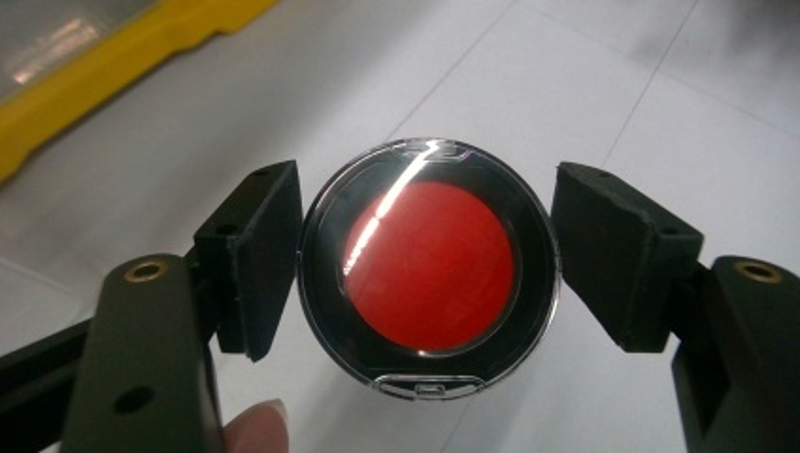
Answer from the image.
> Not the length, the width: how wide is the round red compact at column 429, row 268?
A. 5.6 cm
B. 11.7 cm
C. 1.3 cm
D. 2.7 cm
A
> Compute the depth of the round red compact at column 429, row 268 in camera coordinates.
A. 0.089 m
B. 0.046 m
A
